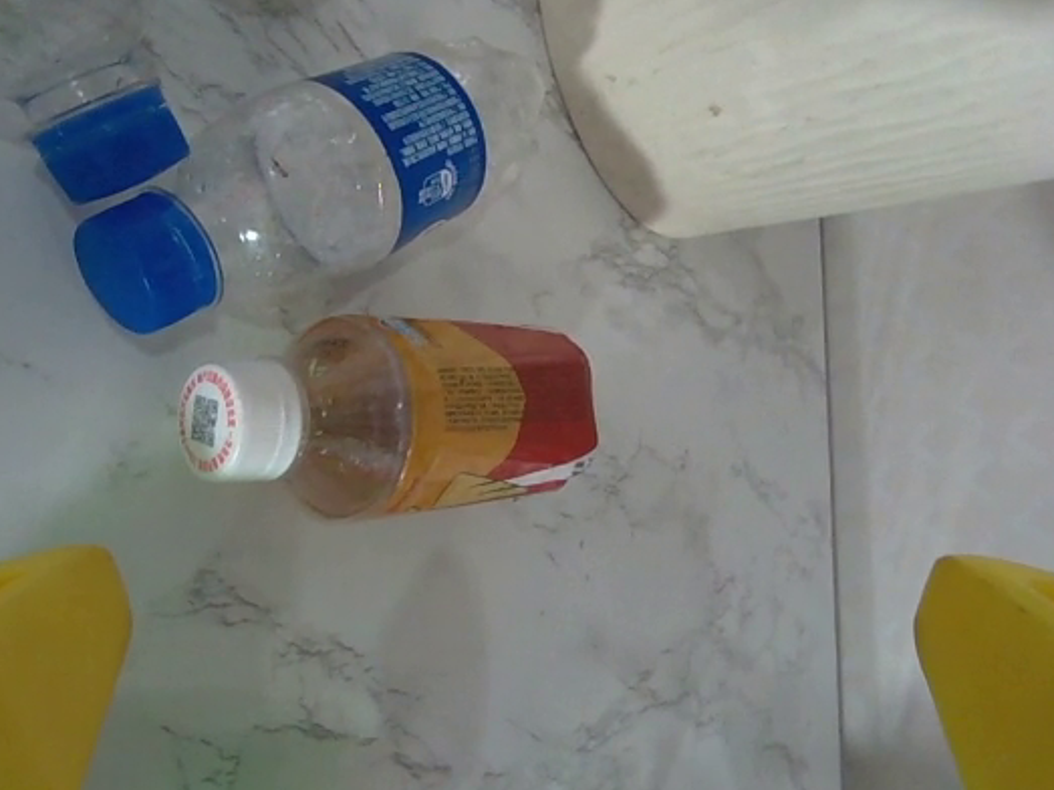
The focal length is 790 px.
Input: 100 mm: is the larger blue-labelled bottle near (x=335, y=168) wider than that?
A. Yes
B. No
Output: B. No
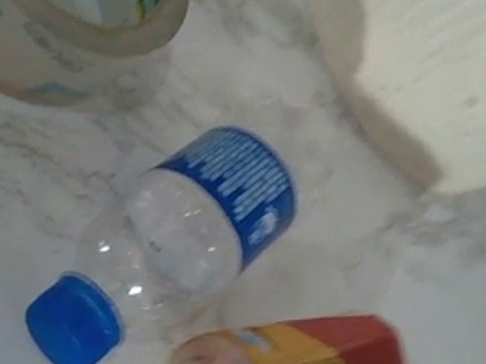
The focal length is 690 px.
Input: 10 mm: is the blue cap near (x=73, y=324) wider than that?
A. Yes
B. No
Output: A. Yes
